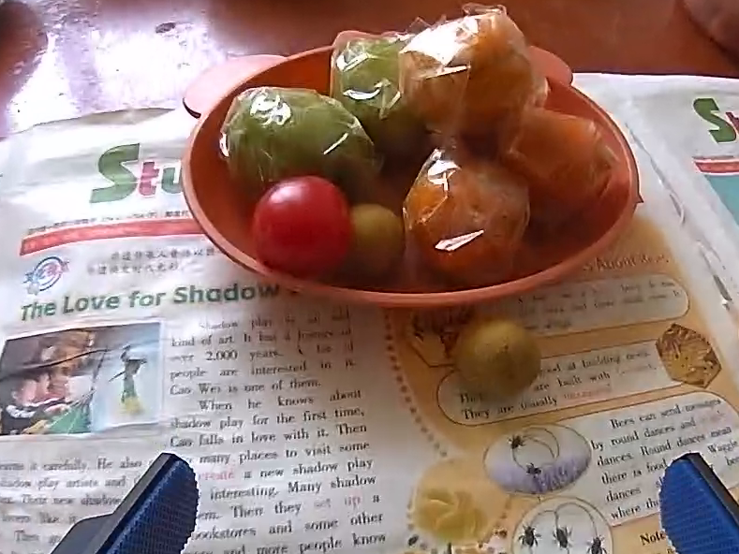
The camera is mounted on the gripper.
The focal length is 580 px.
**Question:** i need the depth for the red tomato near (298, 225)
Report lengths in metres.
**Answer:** About 0.146 m from the camera.

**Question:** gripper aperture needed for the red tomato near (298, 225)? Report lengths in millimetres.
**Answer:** 27 mm, roughly.

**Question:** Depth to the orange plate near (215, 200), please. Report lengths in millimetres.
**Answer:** Estimated at 169 mm.

